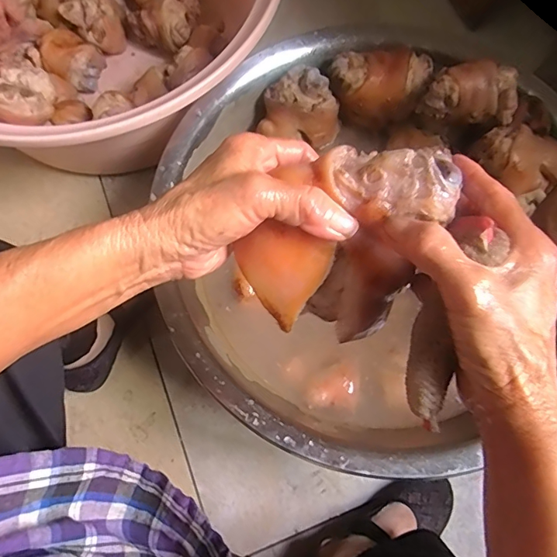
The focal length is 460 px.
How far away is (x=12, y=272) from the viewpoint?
21.4 centimetres

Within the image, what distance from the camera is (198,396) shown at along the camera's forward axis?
622mm

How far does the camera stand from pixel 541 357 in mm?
193

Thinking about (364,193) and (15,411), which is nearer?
(364,193)

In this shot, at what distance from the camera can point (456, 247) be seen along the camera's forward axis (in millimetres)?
200

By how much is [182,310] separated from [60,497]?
211mm

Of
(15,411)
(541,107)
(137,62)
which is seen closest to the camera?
(15,411)

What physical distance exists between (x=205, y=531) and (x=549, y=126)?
55.2 centimetres

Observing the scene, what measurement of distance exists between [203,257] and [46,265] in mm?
74

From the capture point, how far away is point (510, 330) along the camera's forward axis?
0.630 ft

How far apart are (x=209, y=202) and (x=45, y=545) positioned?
0.820 ft

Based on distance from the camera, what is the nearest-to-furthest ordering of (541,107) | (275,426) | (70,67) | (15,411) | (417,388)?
(417,388) < (15,411) < (275,426) < (541,107) < (70,67)

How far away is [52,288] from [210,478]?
447mm

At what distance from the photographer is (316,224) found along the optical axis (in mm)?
226

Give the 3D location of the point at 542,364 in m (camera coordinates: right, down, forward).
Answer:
(0.110, 0.036, 0.192)

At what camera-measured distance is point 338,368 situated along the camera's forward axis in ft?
1.788

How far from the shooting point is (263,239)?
24.5 cm

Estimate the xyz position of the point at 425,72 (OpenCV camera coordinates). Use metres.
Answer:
(0.178, -0.249, 0.556)

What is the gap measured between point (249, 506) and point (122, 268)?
0.457 m

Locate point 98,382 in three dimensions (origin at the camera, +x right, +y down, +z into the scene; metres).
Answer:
(-0.237, 0.137, 0.613)

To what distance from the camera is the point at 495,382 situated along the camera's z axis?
0.195 meters

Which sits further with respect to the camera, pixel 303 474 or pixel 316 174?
pixel 303 474

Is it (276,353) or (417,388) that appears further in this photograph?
(276,353)
